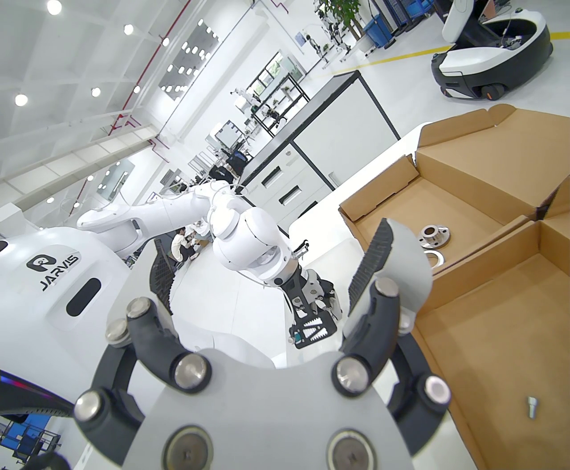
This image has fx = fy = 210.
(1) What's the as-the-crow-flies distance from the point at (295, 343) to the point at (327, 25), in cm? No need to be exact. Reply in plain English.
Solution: The Euclidean distance from the point at (295, 343) to the point at (327, 25) measures 618 centimetres.
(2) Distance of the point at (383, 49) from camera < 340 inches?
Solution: Yes
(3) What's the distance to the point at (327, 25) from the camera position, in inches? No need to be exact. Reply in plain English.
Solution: The point at (327, 25) lies at roughly 172 inches from the camera.
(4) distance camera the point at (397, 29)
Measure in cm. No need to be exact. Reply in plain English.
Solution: Seen from the camera, the point at (397, 29) lies at a depth of 339 centimetres.
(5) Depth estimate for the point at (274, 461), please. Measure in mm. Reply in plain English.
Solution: Seen from the camera, the point at (274, 461) lies at a depth of 42 millimetres.
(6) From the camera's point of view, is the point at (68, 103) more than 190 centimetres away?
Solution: Yes
